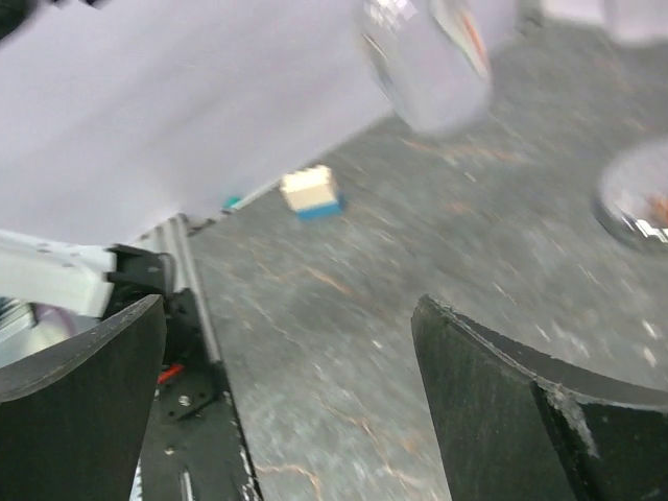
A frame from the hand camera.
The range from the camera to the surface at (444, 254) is 514 mm.
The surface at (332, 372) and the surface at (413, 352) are 84 mm apart.
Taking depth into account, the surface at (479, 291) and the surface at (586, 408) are 415 mm apart.
